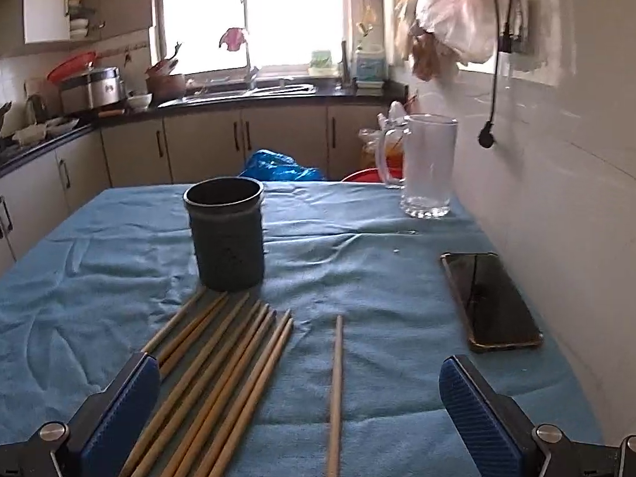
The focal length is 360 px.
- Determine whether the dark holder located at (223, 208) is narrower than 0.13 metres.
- yes
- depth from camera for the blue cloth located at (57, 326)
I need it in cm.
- 32.0 centimetres
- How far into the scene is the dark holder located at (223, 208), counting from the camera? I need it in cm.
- 32.7 centimetres
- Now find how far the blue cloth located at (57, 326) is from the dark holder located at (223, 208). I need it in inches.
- 8.9 inches
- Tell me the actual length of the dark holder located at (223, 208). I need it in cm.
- 12.5 centimetres
